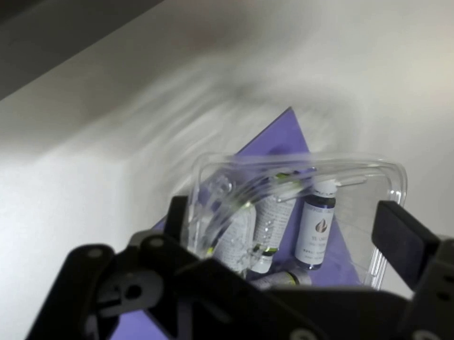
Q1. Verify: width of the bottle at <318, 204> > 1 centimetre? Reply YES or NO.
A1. YES

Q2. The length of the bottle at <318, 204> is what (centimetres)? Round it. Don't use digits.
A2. eight centimetres

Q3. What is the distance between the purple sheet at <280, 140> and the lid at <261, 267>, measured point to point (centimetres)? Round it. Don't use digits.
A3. ten centimetres

